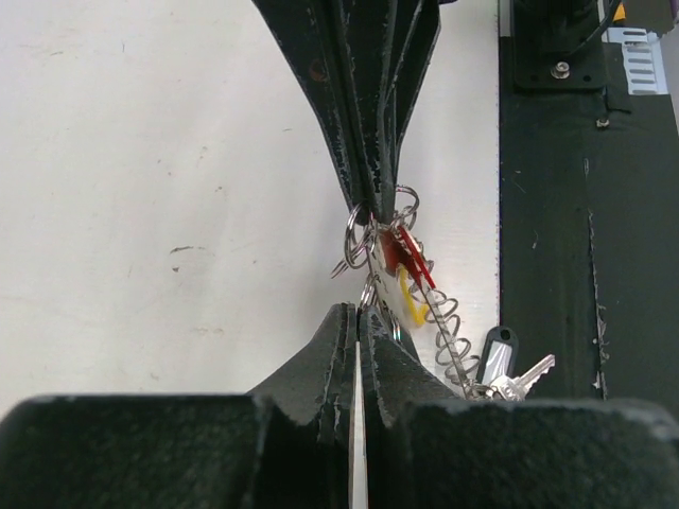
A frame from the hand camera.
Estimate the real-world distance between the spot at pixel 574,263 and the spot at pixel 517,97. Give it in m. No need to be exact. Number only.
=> 0.15
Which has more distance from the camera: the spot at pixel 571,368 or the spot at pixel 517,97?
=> spot at pixel 517,97
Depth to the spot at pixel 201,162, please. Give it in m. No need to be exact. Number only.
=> 0.38
